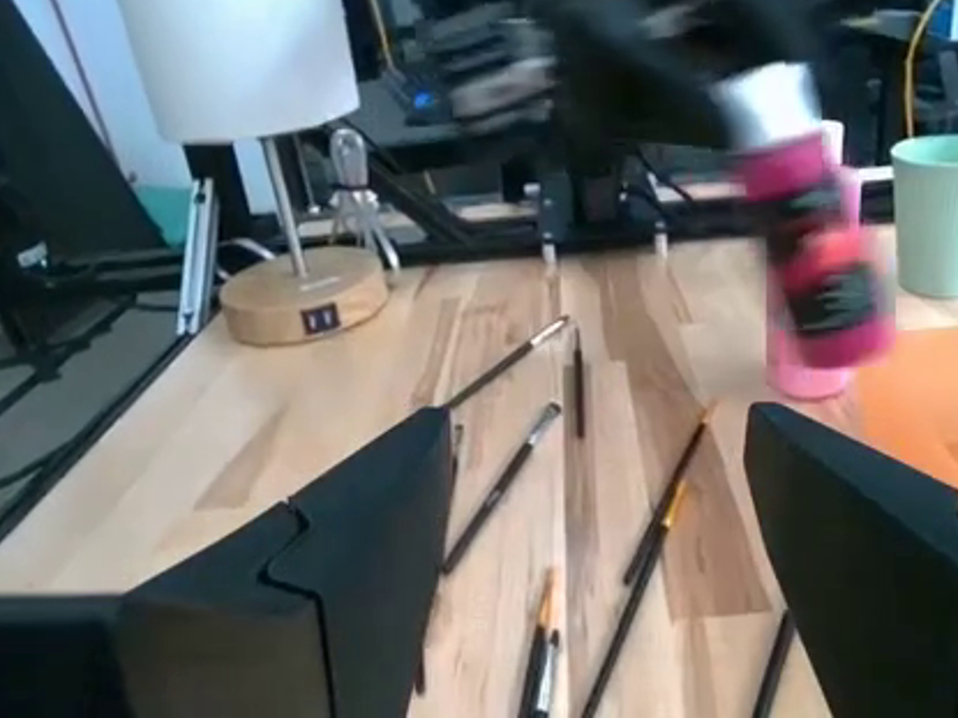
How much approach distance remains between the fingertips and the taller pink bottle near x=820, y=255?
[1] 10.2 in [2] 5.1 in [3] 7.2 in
2
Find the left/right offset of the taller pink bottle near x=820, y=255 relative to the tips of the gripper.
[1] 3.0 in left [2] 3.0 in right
2
